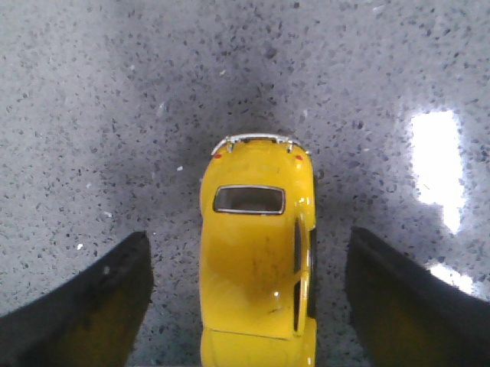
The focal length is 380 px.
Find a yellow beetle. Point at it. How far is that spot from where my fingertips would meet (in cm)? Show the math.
Where the fingertips would meet: pixel (244, 275), depth: about 11.6 cm
Yellow beetle: pixel (257, 187), depth: about 13.4 cm
Forward = object depth - fingertip depth = 13.4 - 11.6 = 1.8 cm
Right of the fingertips: about 0.5 cm
Down from the fingertips: about -2.6 cm
Straight-line distance = sqrt(forward^2 + right^2 + down^2) = sqrt(1.8^2 + 0.5^2 + (-2.6)^2) = 3.2 cm
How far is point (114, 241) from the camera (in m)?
0.181
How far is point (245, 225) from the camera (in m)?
0.131
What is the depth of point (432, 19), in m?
0.143
